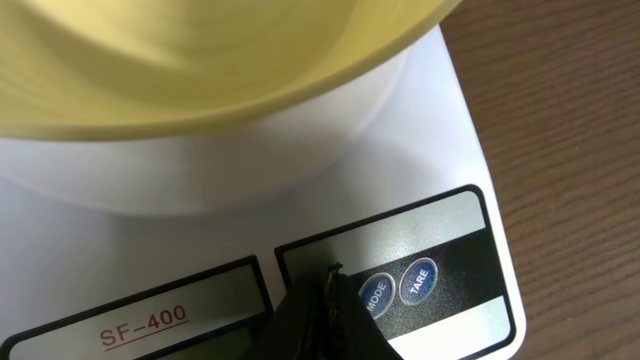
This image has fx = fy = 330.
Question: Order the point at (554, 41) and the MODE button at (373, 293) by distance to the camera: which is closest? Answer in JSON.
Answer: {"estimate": "MODE button at (373, 293)"}

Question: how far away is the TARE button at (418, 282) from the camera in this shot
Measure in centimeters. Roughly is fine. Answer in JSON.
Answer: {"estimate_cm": 10}

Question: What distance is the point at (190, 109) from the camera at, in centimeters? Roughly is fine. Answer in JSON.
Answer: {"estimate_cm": 8}

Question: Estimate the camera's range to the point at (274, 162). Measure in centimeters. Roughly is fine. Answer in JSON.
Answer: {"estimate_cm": 9}

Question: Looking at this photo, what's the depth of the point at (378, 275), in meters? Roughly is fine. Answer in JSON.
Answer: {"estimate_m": 0.10}

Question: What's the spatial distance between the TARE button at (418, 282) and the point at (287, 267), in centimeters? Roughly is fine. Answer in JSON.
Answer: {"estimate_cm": 4}

